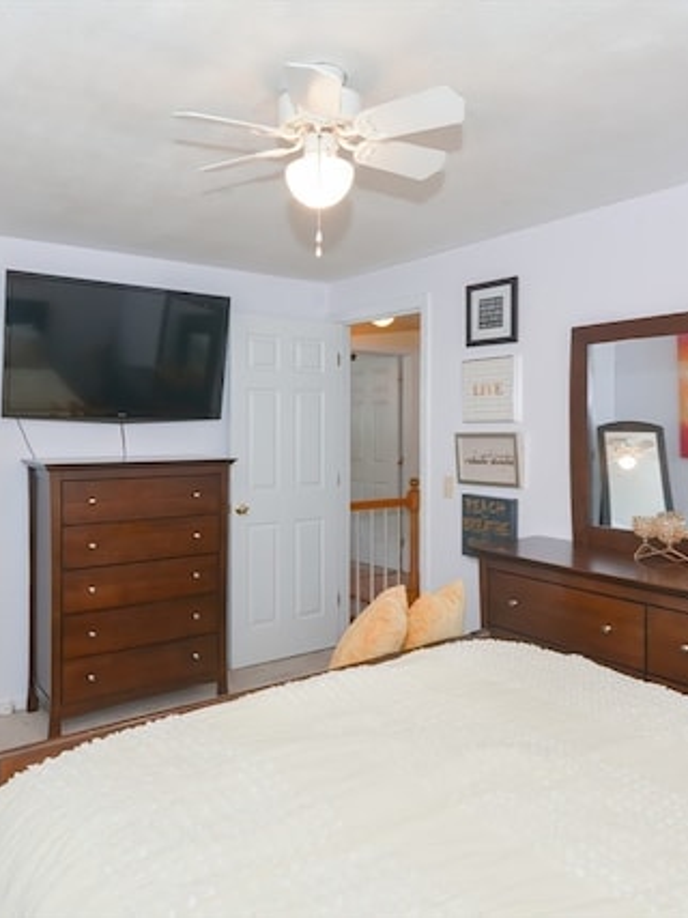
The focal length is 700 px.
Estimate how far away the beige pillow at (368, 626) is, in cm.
227.0
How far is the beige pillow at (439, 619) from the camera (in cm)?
236.3
